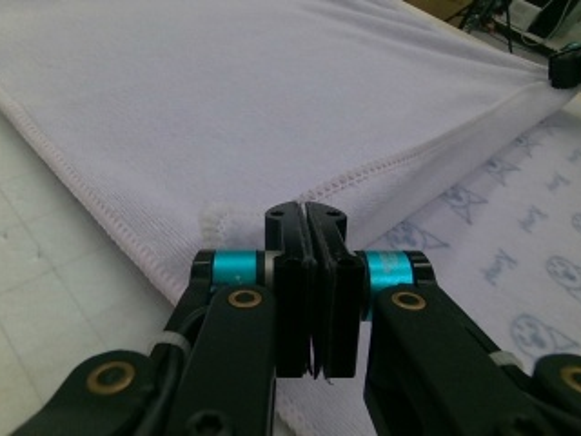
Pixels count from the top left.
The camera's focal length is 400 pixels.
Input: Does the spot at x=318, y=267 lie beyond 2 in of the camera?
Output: Yes.
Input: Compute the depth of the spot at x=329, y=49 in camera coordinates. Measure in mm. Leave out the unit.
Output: 298
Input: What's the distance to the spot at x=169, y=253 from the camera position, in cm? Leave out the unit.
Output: 11.8
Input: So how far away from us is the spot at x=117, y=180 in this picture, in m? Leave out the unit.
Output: 0.153
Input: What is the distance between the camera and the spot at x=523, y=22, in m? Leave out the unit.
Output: 2.755
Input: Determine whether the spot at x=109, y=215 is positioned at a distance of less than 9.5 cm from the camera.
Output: No.
